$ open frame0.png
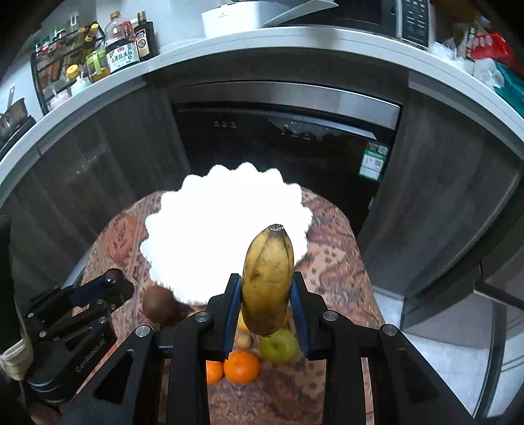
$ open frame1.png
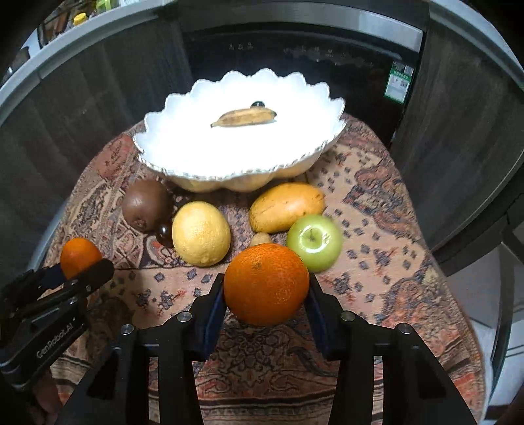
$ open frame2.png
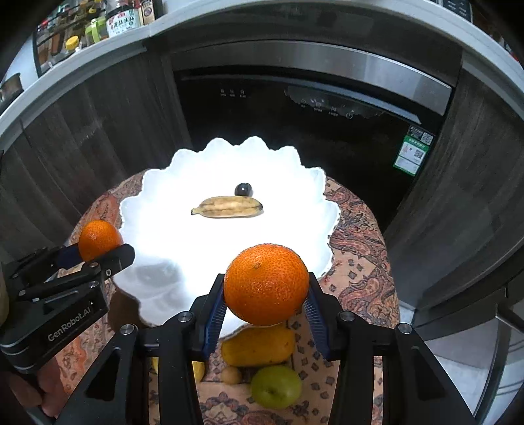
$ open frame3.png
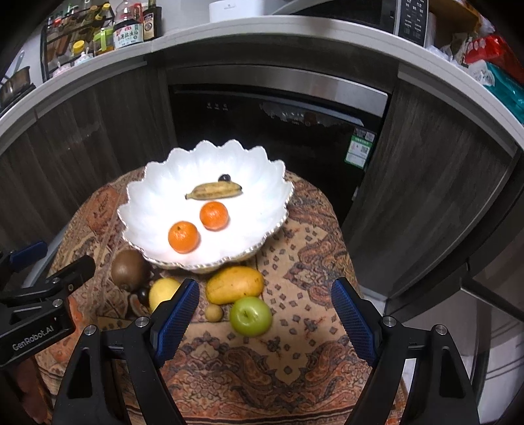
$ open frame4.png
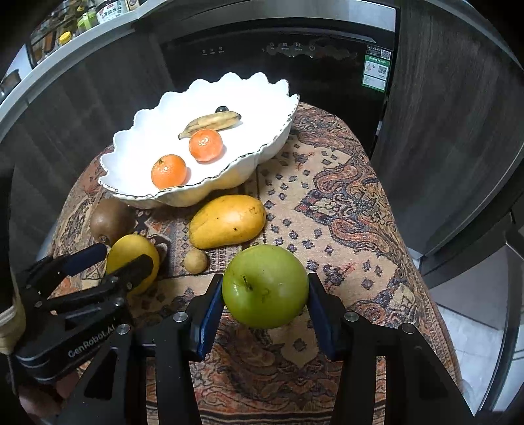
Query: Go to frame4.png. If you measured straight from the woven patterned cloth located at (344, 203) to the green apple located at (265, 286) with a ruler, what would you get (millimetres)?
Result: 148mm
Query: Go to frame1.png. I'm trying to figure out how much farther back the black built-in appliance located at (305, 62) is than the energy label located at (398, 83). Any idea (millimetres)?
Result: 71mm
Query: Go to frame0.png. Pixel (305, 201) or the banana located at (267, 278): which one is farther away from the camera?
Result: pixel (305, 201)
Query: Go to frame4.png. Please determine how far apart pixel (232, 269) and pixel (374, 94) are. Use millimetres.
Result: 385mm
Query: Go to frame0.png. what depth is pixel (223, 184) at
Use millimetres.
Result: 407mm
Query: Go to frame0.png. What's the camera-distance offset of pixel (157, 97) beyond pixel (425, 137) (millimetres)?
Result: 211mm
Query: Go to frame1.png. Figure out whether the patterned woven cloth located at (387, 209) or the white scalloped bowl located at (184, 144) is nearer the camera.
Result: the patterned woven cloth
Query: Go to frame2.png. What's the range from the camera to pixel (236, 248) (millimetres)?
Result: 262mm
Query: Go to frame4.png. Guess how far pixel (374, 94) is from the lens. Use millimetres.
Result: 275mm
